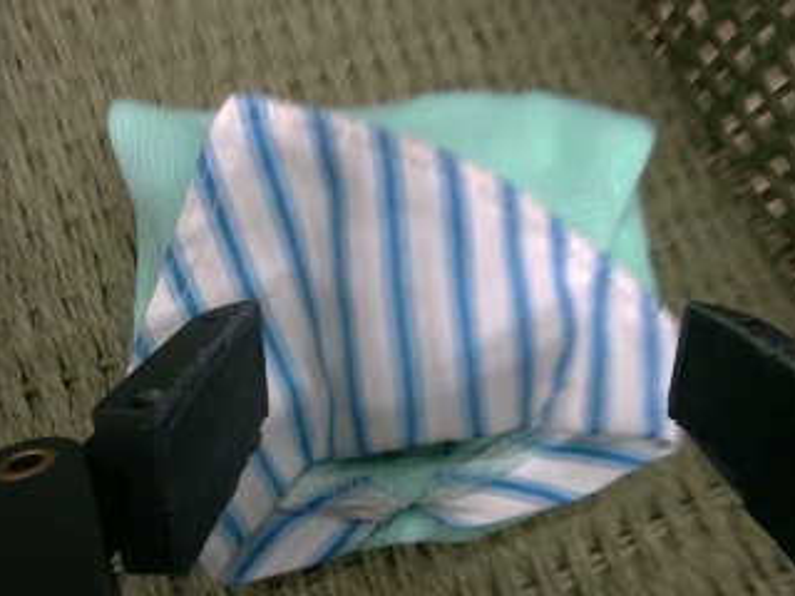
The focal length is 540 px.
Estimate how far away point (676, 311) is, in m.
0.17
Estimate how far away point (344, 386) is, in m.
0.13
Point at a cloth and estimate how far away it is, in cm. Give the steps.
Position in the image: (431, 326)
Endpoints: (351, 118), (446, 524)
Size in pixels = √((446 − 351)² + (524 − 118)²) = 417 px
Physical size ≈ 10.2 cm
Distance from the camera = focal length × physical size / size in pixels = 540 × 10.2 / 417 = 13.2 cm
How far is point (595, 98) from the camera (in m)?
0.19
